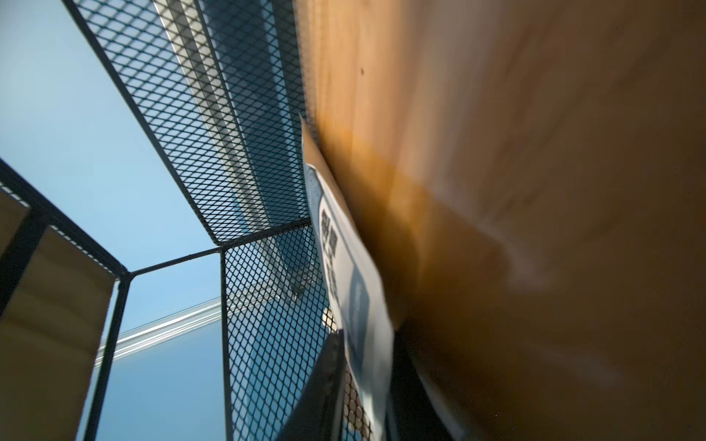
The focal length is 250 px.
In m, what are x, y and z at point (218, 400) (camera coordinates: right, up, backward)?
(-0.260, -0.343, -0.476)

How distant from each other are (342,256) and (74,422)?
154 mm

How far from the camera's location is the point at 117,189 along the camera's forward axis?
341 millimetres

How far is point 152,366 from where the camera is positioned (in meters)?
0.504

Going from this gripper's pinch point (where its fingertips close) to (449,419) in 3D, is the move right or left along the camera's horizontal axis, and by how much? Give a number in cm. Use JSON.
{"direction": "right", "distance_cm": 2.0}

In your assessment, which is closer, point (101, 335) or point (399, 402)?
point (399, 402)

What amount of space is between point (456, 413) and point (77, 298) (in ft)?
0.649

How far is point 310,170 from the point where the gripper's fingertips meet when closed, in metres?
0.076

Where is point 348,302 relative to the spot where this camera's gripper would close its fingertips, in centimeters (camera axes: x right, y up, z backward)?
(-0.7, 1.9, 0.4)

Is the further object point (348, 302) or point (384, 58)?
point (348, 302)

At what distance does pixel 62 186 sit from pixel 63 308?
11.41 inches

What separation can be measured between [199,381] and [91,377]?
0.451 metres

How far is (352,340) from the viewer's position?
0.089 meters

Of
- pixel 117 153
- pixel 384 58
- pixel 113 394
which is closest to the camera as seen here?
pixel 384 58

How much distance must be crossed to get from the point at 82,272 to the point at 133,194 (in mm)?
267

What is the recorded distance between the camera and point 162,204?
0.382m

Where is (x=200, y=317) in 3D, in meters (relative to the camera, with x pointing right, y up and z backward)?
(-0.343, -0.227, -0.556)

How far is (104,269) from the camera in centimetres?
16.1

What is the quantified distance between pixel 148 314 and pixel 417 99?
69.1 cm

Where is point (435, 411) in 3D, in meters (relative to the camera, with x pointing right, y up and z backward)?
(0.021, -0.047, -0.061)

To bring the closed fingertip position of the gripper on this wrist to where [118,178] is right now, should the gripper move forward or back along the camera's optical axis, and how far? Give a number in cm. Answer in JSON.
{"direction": "forward", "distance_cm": 23.7}

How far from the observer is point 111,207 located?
0.353 meters

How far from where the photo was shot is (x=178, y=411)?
46.2 cm

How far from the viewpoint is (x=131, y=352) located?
1.694 feet

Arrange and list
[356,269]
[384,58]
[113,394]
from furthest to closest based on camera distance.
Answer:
[113,394] > [356,269] > [384,58]

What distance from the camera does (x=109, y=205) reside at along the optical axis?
1.149 ft

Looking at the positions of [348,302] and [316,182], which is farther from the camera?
[316,182]
